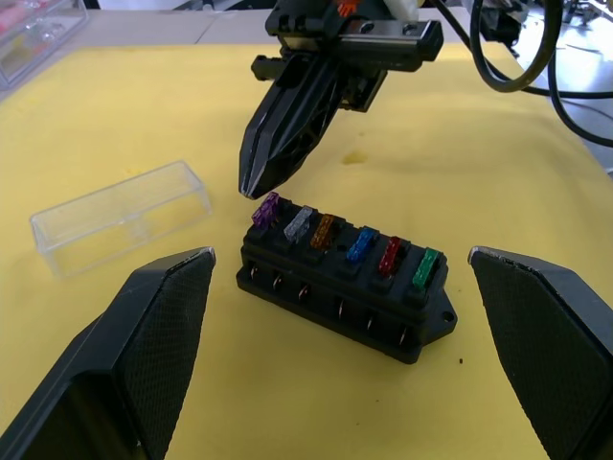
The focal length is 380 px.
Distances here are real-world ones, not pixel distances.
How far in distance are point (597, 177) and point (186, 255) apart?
0.271m

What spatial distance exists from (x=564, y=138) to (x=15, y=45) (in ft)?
1.953

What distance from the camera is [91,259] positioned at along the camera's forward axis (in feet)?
0.667

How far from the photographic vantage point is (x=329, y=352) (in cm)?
16.1

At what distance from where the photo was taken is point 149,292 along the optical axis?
0.231ft

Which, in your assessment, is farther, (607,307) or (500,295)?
(500,295)

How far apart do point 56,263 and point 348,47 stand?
0.605 ft

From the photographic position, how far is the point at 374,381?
150 mm

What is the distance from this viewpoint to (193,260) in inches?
3.55

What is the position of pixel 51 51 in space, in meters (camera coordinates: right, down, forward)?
(-0.348, -0.243, 0.511)

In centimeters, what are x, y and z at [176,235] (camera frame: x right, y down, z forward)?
(-7.4, 0.4, 21.7)

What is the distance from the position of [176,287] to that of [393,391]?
4.17 inches

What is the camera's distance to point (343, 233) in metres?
0.172

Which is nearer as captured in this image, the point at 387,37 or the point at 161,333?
the point at 161,333

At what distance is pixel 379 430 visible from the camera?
0.136 meters

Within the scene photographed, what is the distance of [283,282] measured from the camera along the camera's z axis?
173 millimetres

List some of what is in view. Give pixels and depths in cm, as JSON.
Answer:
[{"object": "purple fuse", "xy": [265, 207], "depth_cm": 18.0}]

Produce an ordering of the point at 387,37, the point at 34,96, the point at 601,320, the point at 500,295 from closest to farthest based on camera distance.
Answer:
the point at 601,320
the point at 500,295
the point at 387,37
the point at 34,96
